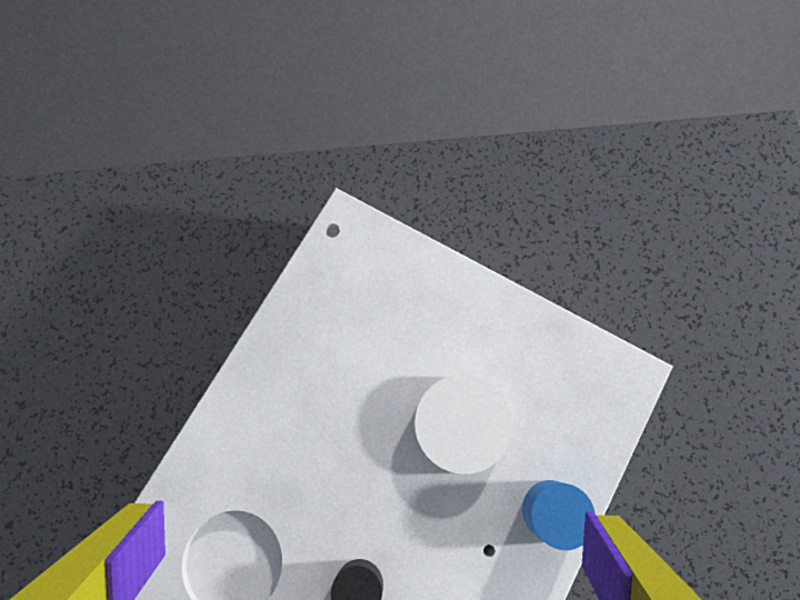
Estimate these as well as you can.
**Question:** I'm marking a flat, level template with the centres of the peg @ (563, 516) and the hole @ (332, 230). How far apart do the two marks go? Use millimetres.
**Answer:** 132 millimetres

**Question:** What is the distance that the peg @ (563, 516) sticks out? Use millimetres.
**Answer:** 16 millimetres

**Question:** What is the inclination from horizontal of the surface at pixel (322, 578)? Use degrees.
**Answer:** 0 deg

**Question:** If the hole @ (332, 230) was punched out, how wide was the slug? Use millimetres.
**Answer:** 6 millimetres

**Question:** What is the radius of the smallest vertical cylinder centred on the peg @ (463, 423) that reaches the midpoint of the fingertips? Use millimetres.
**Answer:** 35 millimetres

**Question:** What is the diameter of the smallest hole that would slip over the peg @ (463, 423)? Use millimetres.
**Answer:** 34 millimetres

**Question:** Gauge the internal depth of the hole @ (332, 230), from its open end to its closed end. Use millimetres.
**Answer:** 5 millimetres

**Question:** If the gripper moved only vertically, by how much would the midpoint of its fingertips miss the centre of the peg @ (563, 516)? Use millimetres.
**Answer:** 57 millimetres

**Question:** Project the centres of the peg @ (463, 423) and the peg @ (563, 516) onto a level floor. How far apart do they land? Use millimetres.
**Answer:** 43 millimetres

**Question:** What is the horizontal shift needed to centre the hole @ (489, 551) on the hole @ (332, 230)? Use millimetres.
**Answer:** 132 millimetres

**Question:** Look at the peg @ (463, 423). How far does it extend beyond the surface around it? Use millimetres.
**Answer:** 8 millimetres

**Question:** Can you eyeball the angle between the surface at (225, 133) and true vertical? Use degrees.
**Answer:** 90 deg

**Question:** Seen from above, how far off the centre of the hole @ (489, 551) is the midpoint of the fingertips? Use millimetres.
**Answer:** 40 millimetres

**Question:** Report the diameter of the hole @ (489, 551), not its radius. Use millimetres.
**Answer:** 4 millimetres

